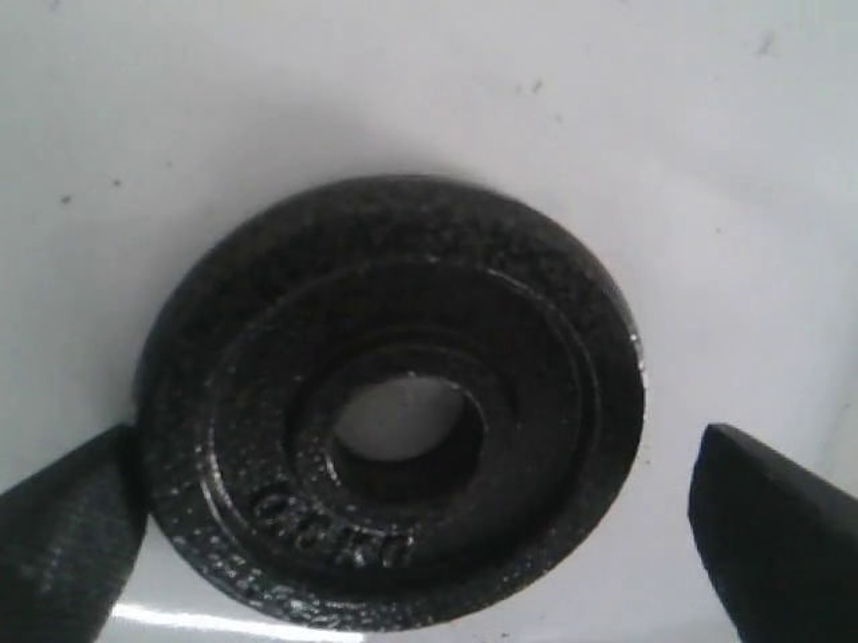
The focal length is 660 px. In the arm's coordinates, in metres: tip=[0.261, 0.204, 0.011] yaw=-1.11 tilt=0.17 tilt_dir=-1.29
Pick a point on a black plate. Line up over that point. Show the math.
Black plate: at (443, 296)
Going straight down, the gripper lands at: (412, 424)
Error right in the image ≈ 0.003 m
Error up in the image ≈ 0.031 m
Image right, in the arm's axes = (cos(yaw), sin(yaw)) = (cos(-1.11), sin(-1.11)) = (0.445, -0.896)
Image up, in the arm's axes = (-sin(yaw), cos(yaw)) = (0.896, 0.445)
Move = error right × image right + error up × image up = 0.003 × (0.445, -0.896) + 0.031 × (0.896, 0.445) = (0.029, 0.011) m
New position = tip + move = (0.261, 0.204) + (0.029, 0.011) = (0.290, 0.215) m
Length of the move = √(0.029² + 0.011²) = 0.031 m
Lined up before the move (within 0.02 m)? 0.031 ≥ 0.02, so no
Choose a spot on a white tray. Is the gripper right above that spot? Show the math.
White tray: at (401, 82)
Going straight down, the gripper lands at: (412, 424)
Error right in the image ≈ -0.003 m
Error up in the image ≈ 0.065 m
Image right, in the arm's axes = (cos(yaw), sin(yaw)) = (cos(-1.11), sin(-1.11)) = (0.445, -0.896)
Image up, in the arm's axes = (-sin(yaw), cos(yaw)) = (0.896, 0.445)
Move = error right × image right + error up × image up = -0.003 × (0.445, -0.896) + 0.065 × (0.896, 0.445) = (0.057, 0.032) m
New position = tip + move = (0.261, 0.204) + (0.057, 0.032) = (0.318, 0.236) m
Length of the move = √(0.057² + 0.032²) = 0.065 m
Lined up (within 0.02 m)? 0.065 ≥ 0.02, so no
